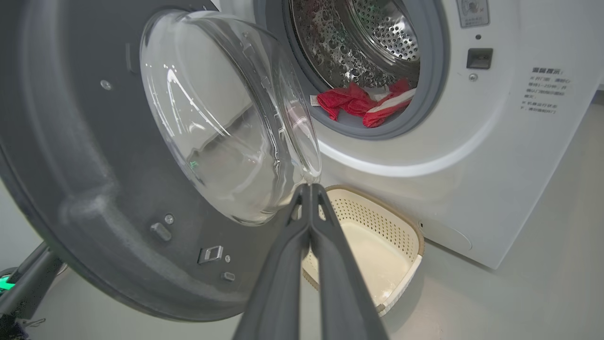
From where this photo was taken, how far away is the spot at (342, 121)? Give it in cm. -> 47.4 centimeters
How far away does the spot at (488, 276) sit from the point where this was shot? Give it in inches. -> 18.4 inches
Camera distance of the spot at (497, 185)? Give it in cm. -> 33.4 centimeters
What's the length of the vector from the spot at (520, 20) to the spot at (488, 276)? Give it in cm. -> 46.8 centimeters
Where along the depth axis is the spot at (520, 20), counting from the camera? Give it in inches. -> 7.9 inches
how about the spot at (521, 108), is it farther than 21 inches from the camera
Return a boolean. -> false
